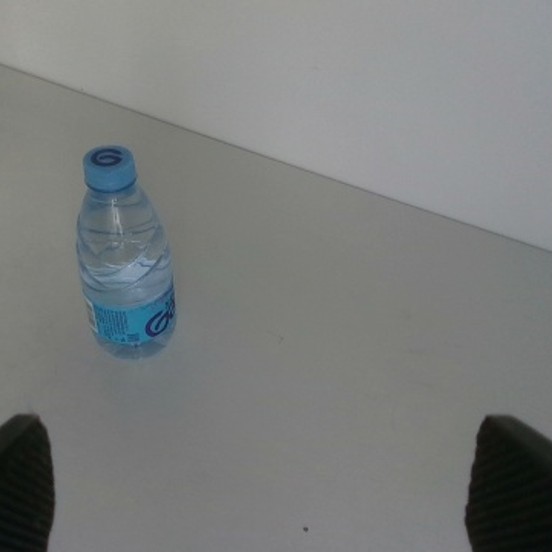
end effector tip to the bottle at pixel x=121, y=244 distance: 34 cm
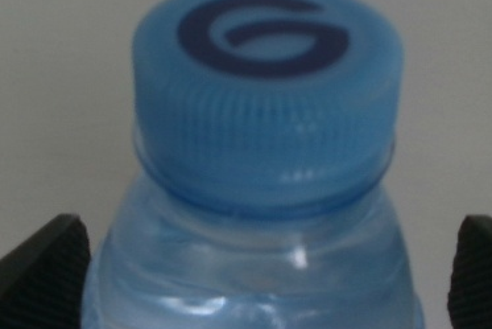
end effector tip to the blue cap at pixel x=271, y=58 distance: 24 cm
